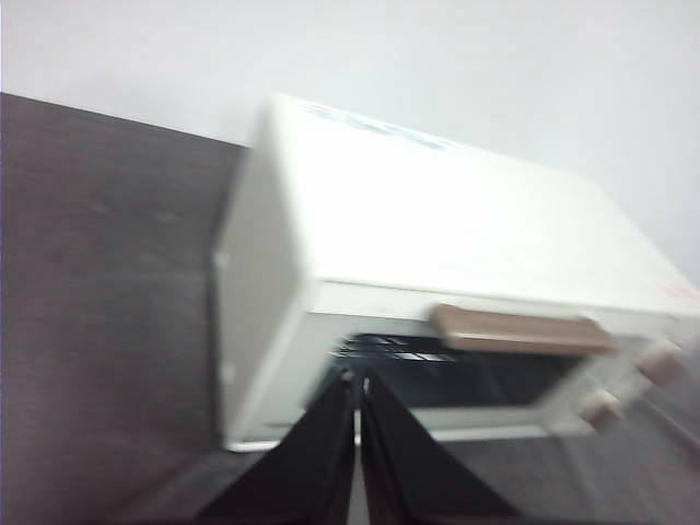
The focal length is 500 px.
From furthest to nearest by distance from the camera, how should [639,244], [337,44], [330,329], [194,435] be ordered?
[337,44], [639,244], [194,435], [330,329]

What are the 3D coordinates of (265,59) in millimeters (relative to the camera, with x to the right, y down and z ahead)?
(-116, -252, 618)

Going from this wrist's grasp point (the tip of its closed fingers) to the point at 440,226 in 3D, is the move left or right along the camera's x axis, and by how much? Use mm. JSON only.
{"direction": "right", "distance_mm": 53}

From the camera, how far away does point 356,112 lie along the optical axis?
0.680 metres

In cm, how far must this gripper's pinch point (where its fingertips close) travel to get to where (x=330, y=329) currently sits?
16.0

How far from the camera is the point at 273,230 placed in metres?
0.306

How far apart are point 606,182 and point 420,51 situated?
40.9 cm

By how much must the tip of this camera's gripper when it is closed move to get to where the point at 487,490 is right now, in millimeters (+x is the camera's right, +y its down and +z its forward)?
(18, 3, -51)

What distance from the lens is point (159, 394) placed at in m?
0.382

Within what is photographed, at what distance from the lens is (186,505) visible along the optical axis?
332mm

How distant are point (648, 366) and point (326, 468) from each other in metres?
0.420

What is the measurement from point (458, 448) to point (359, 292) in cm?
26.6

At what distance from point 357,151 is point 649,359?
0.291 m

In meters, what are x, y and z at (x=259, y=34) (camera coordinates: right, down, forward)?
(-0.118, -0.274, 0.597)

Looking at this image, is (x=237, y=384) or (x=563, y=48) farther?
(x=563, y=48)

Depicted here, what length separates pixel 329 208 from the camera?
0.951 ft

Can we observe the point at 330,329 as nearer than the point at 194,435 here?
Yes

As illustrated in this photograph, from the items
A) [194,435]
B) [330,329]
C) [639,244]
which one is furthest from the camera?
[639,244]

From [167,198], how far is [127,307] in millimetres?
171

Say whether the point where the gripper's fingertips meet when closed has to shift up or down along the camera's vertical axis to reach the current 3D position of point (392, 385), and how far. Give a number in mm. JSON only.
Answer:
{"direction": "down", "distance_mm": 66}

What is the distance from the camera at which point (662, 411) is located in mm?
636

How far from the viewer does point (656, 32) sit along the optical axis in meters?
0.659

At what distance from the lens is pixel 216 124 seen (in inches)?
26.23

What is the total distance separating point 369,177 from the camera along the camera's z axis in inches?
13.27

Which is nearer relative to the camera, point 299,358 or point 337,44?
point 299,358

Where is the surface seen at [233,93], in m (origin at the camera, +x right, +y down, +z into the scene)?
(-0.161, -0.218, 0.641)

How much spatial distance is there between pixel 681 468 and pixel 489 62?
54.3 cm
